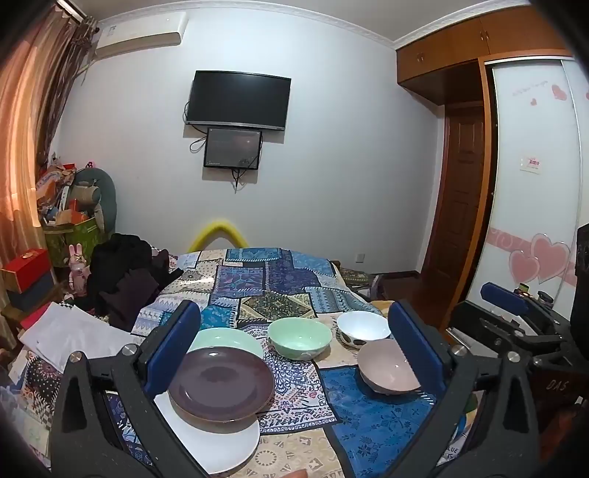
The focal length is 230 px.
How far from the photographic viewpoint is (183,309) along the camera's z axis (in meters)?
0.094

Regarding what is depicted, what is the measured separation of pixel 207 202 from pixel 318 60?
148.9cm

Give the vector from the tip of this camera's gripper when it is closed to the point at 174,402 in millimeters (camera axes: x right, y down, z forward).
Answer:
(-189, 225, 116)

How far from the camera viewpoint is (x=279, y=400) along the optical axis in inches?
12.63

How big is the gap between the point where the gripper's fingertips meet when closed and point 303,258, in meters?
0.930

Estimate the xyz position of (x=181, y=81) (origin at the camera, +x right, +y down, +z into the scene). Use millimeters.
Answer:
(-858, -1182, 1249)

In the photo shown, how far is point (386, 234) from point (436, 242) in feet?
2.007

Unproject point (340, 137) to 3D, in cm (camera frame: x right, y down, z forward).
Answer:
(37.6, -82.6, 171.8)

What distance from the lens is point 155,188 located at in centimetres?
143.9

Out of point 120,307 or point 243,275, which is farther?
point 243,275

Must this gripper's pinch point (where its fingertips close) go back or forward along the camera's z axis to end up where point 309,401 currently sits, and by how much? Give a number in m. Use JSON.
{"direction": "forward", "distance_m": 0.193}

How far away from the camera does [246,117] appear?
4.654 ft

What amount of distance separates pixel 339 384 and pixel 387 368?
123 millimetres

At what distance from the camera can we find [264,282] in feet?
2.785

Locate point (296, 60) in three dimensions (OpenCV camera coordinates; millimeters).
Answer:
(14, -1441, 1422)

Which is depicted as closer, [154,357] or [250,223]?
[154,357]

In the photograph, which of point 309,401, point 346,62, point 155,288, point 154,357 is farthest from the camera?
point 346,62

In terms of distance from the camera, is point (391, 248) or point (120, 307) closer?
point (120, 307)

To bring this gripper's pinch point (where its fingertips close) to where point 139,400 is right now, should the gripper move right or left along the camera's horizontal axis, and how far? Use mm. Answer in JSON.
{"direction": "left", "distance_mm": 44}

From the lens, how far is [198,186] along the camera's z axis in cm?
153.4

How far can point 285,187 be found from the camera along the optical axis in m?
1.720

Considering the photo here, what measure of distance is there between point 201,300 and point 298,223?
4.042 ft

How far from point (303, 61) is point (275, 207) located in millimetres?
1270

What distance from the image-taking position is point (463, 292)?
45.84 inches

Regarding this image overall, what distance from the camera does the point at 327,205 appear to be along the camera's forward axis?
1855mm

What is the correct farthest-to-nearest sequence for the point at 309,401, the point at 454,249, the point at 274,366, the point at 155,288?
the point at 454,249
the point at 155,288
the point at 274,366
the point at 309,401

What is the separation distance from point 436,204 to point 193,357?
2.520m
